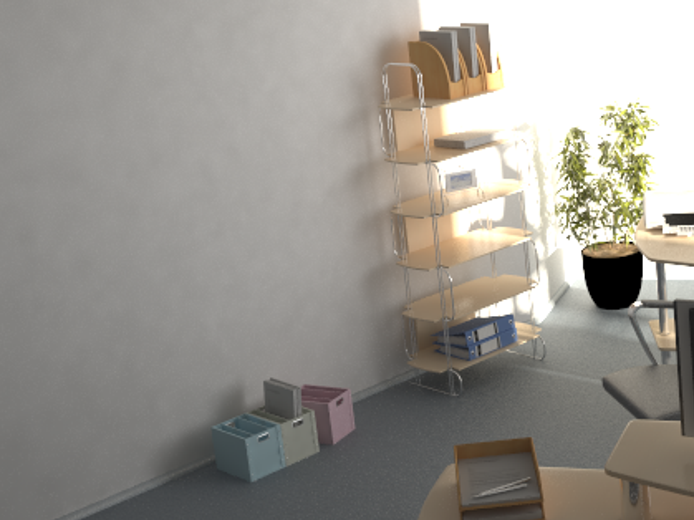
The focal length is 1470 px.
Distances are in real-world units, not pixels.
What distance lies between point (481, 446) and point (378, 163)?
2.91 meters

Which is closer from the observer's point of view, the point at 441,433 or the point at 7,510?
the point at 7,510

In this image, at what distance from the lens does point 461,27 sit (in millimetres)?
6742

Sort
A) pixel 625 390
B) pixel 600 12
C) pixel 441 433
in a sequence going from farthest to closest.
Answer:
pixel 600 12
pixel 441 433
pixel 625 390

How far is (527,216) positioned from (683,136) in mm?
1065

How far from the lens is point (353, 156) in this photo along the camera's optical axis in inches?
268

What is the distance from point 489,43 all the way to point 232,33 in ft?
4.09

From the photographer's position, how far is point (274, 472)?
6296 mm

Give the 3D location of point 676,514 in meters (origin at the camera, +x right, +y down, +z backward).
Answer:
(0.87, 0.67, -3.84)

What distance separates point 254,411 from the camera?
650cm

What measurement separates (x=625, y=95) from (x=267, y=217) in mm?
2512

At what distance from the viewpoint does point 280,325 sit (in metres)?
6.66

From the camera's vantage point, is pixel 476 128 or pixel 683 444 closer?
pixel 683 444

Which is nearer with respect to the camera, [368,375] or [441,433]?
[441,433]

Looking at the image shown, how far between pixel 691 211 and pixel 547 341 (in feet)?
4.25

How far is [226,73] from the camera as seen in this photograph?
6.29 metres

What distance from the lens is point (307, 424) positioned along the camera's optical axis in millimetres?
6389

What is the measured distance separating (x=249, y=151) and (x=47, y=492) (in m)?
1.64

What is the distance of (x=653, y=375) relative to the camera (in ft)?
17.5

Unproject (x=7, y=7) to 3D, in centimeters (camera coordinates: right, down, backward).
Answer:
(-127, -95, -562)

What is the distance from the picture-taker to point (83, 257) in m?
5.97

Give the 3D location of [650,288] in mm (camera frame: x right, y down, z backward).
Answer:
(1688, 163, -8082)

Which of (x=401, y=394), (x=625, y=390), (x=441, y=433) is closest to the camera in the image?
(x=625, y=390)
